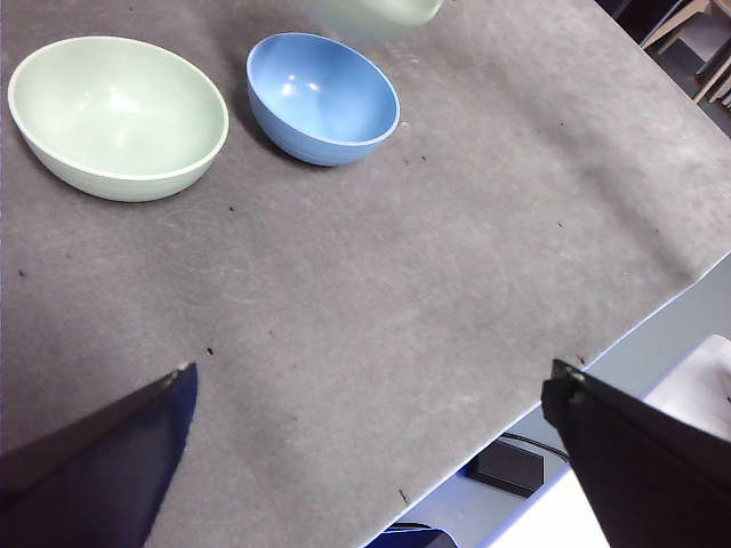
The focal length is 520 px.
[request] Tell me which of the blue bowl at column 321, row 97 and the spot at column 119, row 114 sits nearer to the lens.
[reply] The spot at column 119, row 114.
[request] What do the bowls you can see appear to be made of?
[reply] They seem to be made of smooth plastic.
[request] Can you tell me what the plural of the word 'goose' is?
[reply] The plural of 'goose' is 'geese'.
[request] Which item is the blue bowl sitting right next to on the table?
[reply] The blue bowl is next to a pale green bowl on its left.
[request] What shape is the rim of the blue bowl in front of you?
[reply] Round
